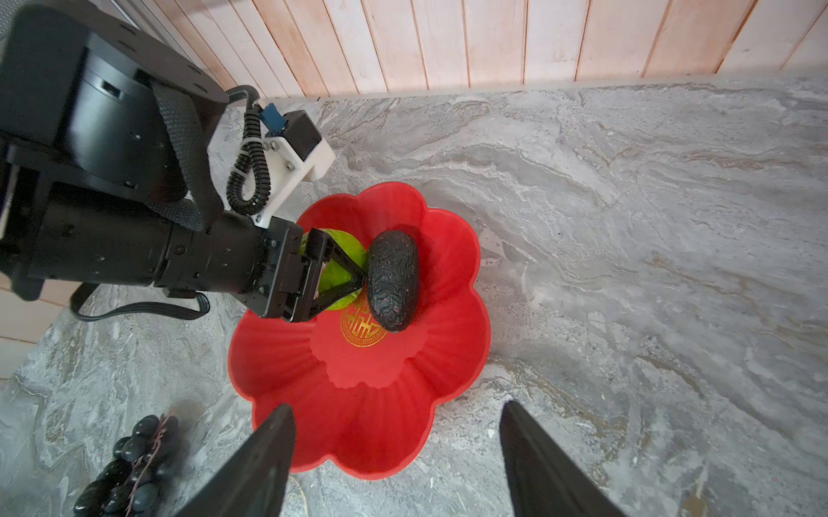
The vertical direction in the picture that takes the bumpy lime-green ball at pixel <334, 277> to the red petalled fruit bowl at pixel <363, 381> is down.
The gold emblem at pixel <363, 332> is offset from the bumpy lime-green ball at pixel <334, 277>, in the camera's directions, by 22mm right, 57mm down and 38mm forward.
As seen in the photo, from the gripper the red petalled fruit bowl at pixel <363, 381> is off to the left.
